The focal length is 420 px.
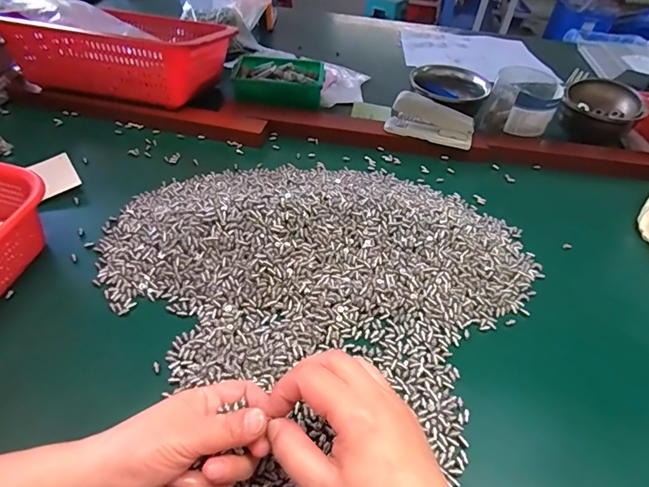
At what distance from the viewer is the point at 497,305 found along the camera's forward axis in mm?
434

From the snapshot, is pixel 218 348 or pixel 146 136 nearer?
pixel 218 348

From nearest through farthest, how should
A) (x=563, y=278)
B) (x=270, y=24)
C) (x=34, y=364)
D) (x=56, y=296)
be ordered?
(x=34, y=364)
(x=56, y=296)
(x=563, y=278)
(x=270, y=24)

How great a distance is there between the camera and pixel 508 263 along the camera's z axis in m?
0.47

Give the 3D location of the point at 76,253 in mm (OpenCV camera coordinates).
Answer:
(-266, 11, 455)

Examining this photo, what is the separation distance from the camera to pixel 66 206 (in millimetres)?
508

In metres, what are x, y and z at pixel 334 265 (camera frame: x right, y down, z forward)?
(0.010, 0.023, 0.450)

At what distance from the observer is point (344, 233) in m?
0.47

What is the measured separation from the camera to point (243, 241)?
1.432 ft

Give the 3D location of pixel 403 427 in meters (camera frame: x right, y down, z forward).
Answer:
(0.044, 0.104, 0.238)

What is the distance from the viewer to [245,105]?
685 millimetres

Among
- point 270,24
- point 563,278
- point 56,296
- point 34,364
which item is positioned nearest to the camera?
point 34,364

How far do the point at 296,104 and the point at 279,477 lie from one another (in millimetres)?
552

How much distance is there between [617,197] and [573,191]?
0.06m

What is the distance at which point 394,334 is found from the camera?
400 mm

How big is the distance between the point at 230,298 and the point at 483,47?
0.91 m

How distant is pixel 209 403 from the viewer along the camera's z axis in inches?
11.36

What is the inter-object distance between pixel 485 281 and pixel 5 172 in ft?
1.70

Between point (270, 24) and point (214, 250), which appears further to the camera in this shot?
point (270, 24)

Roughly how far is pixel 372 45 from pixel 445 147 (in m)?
0.45

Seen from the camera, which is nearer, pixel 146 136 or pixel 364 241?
pixel 364 241

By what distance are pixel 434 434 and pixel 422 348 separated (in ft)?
0.26

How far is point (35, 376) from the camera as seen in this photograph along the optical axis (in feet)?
1.17
